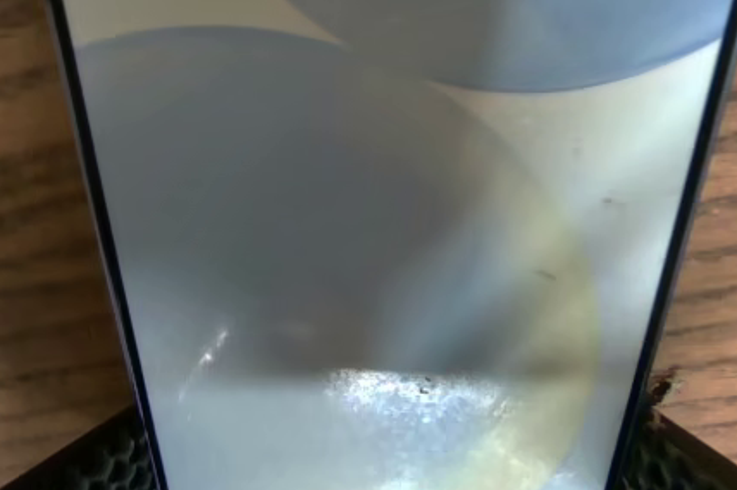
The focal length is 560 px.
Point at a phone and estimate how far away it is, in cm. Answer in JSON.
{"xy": [395, 109], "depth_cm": 6.3}
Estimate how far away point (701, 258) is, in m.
0.082
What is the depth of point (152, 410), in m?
0.083
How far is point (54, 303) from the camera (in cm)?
8.5
